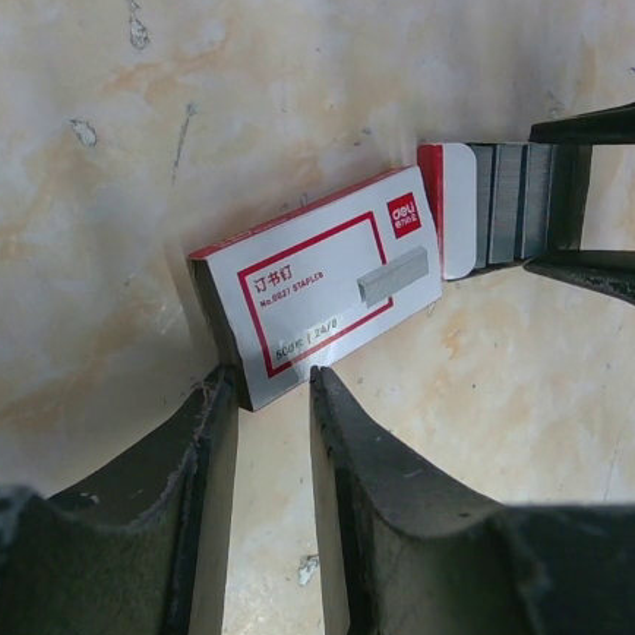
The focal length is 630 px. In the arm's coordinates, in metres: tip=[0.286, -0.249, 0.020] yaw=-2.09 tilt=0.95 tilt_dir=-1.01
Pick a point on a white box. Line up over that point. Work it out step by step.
White box: at (322, 275)
Going straight down, the gripper lands at: (270, 383)
Error right in the image ≈ 0.013 m
Error up in the image ≈ 0.025 m
Image right, in the arm's axes = (cos(yaw), sin(yaw)) = (cos(-2.09), sin(-2.09)) = (-0.496, -0.868)
Image up, in the arm's axes = (-sin(yaw), cos(yaw)) = (0.868, -0.496)
Move = error right × image right + error up × image up = 0.013 × (-0.496, -0.868) + 0.025 × (0.868, -0.496) = (0.015, -0.024) m
Goal = tip + move = (0.286, -0.249) + (0.015, -0.024) = (0.301, -0.273) m
Distance to move = √(0.015² + (-0.024)²) = 0.028 m
Already lined up (within 0.02 m)? 0.028 ≥ 0.02, so no
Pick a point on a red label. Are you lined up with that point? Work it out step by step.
Red label: at (404, 214)
Going straight down, the gripper lands at: (270, 383)
Error right in the image ≈ 0.040 m
Error up in the image ≈ 0.041 m
Image right, in the arm's axes = (cos(yaw), sin(yaw)) = (cos(-2.09), sin(-2.09)) = (-0.496, -0.868)
Image up, in the arm's axes = (-sin(yaw), cos(yaw)) = (0.868, -0.496)
Move = error right × image right + error up × image up = 0.040 × (-0.496, -0.868) + 0.041 × (0.868, -0.496) = (0.016, -0.055) m
Goal = tip + move = (0.286, -0.249) + (0.016, -0.055) = (0.302, -0.304) m
Distance to move = √(0.016² + (-0.055)²) = 0.057 m
Lined up (within 0.02 m)? 0.057 ≥ 0.02, so no
